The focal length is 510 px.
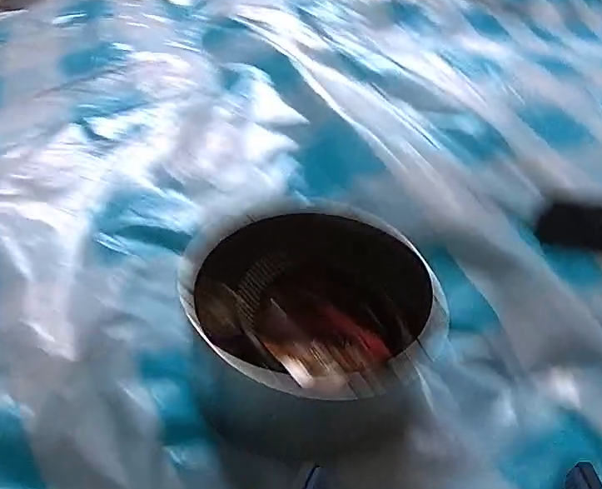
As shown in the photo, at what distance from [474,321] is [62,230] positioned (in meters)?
0.211

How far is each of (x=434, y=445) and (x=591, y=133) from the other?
12.41 inches

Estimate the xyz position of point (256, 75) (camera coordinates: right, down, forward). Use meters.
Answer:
(-0.039, -0.126, 0.370)

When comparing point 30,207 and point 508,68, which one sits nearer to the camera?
point 30,207

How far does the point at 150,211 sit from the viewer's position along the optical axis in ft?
0.875

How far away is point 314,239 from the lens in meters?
0.228

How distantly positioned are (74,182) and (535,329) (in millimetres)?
260

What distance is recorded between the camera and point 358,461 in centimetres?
18.3

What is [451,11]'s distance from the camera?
0.548 meters

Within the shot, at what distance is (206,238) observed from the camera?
0.662 feet

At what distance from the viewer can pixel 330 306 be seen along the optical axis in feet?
0.720

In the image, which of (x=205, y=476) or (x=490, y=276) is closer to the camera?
(x=205, y=476)

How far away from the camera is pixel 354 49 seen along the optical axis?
41.1 cm

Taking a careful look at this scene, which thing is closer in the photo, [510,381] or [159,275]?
[510,381]

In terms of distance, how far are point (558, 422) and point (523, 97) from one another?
1.006 ft

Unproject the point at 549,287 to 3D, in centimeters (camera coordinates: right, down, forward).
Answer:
(12.7, 2.0, 24.2)

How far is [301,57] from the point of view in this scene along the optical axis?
0.387 m
